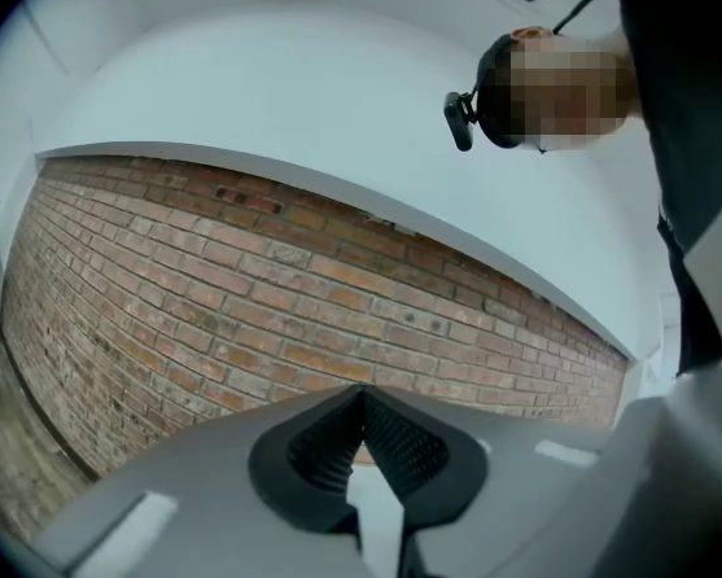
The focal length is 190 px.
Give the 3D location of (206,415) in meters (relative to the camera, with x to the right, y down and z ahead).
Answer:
(-0.411, 0.332, 0.386)

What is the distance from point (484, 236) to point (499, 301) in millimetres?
281

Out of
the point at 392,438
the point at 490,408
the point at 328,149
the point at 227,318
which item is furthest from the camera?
the point at 490,408

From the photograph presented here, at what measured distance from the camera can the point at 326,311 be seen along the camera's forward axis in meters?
0.485

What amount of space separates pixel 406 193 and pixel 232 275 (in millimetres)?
469

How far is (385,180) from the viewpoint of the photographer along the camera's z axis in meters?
0.407

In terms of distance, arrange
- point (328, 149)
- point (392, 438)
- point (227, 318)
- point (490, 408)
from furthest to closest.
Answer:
1. point (490, 408)
2. point (227, 318)
3. point (328, 149)
4. point (392, 438)

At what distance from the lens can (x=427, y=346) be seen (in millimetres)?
518

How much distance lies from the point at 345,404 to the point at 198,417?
0.594 m

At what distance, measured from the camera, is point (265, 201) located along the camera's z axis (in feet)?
1.627

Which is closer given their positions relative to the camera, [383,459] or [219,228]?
[383,459]

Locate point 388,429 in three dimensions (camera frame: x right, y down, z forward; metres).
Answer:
(0.013, 0.066, 0.080)

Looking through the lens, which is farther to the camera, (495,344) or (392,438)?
(495,344)

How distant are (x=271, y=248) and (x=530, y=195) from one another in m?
0.834

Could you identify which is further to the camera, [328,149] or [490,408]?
[490,408]

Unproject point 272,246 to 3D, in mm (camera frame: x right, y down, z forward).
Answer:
(-230, -111, 484)

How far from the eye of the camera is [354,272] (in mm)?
513

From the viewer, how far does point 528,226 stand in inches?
18.79

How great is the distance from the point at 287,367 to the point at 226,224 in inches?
16.39

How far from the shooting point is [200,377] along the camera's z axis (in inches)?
15.77

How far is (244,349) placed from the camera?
1.429ft

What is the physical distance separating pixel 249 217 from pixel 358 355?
18.67 inches

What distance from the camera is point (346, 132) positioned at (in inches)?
16.10
